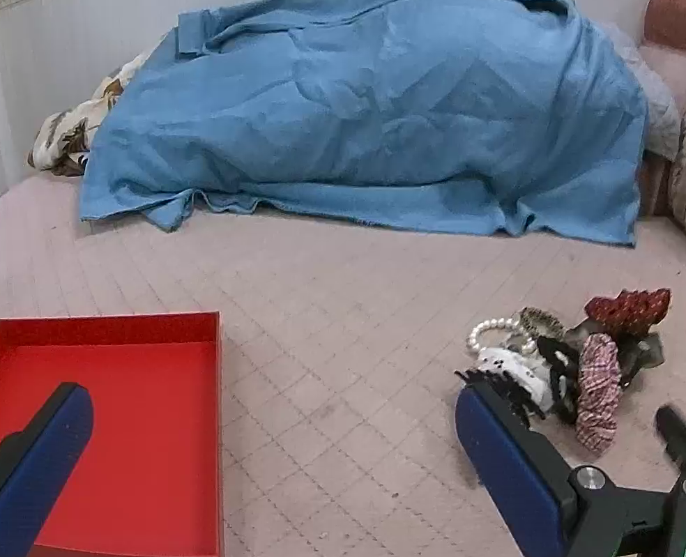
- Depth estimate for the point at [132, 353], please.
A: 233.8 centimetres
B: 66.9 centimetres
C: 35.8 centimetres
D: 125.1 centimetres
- C: 35.8 centimetres
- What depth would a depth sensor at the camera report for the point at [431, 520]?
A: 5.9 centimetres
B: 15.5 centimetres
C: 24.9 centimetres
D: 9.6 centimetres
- C: 24.9 centimetres
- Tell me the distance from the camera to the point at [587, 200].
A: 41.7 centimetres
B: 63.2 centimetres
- B: 63.2 centimetres
